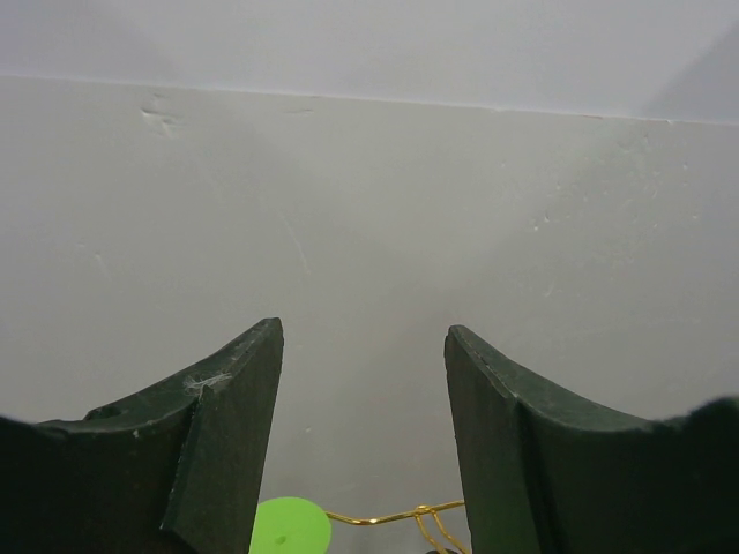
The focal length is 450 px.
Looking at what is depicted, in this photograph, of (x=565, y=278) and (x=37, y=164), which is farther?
(x=565, y=278)

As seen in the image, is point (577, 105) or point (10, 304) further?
point (577, 105)

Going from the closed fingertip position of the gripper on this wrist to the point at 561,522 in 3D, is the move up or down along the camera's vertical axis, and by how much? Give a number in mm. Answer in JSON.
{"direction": "down", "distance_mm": 19}

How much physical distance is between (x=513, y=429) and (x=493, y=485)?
0.02 metres

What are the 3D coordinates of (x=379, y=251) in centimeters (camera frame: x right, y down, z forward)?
(1.0, -2.9, 46.7)

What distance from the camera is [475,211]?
480 millimetres

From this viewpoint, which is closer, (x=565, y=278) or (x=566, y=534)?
(x=566, y=534)

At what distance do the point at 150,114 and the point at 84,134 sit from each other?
0.183 ft

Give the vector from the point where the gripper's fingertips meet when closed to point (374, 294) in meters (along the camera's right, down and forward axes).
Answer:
(0.007, 0.000, 0.329)

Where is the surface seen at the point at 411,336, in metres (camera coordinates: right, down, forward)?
(0.046, 0.063, 0.501)

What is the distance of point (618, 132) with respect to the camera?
492 millimetres

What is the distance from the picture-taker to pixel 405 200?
0.46 metres

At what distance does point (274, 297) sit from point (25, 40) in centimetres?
28.8

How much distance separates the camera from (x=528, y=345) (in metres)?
0.54

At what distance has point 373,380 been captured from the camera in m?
0.50

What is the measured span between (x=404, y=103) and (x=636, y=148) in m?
0.28

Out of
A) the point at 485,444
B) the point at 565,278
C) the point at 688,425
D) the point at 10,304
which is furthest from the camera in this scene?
the point at 565,278

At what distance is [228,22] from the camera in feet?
1.25

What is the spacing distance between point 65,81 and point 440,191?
34.4 centimetres

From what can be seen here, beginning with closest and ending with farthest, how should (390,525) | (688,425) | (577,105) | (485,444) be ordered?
(688,425)
(485,444)
(577,105)
(390,525)

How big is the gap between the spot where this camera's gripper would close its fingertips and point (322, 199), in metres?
0.31

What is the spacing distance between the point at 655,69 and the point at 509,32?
0.581ft

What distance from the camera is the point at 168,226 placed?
0.41 m

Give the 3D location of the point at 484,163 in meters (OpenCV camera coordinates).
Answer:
(0.119, -0.120, 0.468)

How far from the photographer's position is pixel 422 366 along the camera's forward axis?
1.688 ft

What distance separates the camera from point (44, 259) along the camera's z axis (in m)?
0.39

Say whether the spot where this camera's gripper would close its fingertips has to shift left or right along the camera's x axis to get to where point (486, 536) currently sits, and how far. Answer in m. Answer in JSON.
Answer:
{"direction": "right", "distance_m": 0.028}
